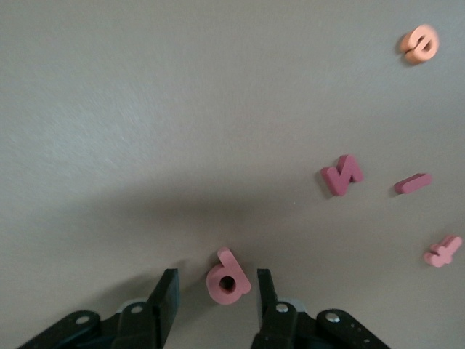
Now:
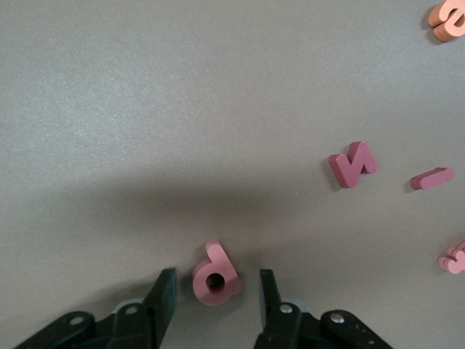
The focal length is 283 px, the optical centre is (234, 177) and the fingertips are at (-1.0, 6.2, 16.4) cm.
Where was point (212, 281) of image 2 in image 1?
[224, 283]
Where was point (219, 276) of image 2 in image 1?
[231, 279]
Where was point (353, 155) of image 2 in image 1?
[342, 167]
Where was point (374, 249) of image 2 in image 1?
[365, 249]
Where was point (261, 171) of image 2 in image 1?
[262, 184]
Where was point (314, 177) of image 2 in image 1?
[309, 188]
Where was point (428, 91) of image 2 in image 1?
[404, 107]
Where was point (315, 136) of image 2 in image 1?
[308, 152]
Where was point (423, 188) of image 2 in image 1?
[405, 192]
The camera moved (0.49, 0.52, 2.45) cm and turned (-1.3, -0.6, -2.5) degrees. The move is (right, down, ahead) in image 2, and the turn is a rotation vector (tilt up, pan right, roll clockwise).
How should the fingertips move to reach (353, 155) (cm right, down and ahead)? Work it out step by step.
In image 1: (342, 167)
Lens distortion: small
Corrected for the turn = (342, 167) rotated by (1.3, 0.6, 2.5) degrees = (346, 165)
Disparity in y = 165 − 155 = 10 px
Pixels from centre = 165 − 177 = -12 px
Depth = (focal length × move down − pixels from centre × move ahead) ÷ disparity = (283 × 0.52 − (-12) × 2.45) ÷ 10 = (147.16 − (-29.4)) ÷ 10 = 176.56 ÷ 10 = 17.7 cm
Right of the camera = (x − centre x) × depth ÷ focal length = (353 − 234) × 17.7 ÷ 283 = 7.4 cm
Down from the camera = (y − centre y) × depth ÷ focal length = (155 − 177) × 17.7 ÷ 283 = -1.4 cm
From the fingertips = (right, down, depth) − fingertips = (7.4, -1.4, 17.7) − (-1.0, 6.2, 16.4) = (8.4, -7.6, 1.3) cm
Would the fingertips close on that exact spot? no
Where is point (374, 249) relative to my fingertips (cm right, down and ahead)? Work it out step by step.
In image 1: (365, 249)
Lens distortion: small
Corrected for the turn = (365, 249) rotated by (1.3, 0.6, 2.5) degrees = (365, 248)
Disparity in x = 365 − 374 = -9 px, too small to triangulate
Estimated depth ≈ 18.9 cm
Right of the camera = (x − centre x) × depth ÷ focal length = (374 − 234) × 18.9 ÷ 283 = 9.3 cm
Down from the camera = (y − centre y) × depth ÷ focal length = (249 − 177) × 18.9 ÷ 283 = 4.8 cm
From the fingertips = (right, down, depth) − fingertips = (9.3, 4.8, 18.9) − (-1.0, 6.2, 16.4) = (10.3, -1.4, 2.5) cm
Would the fingertips close on that exact spot? no
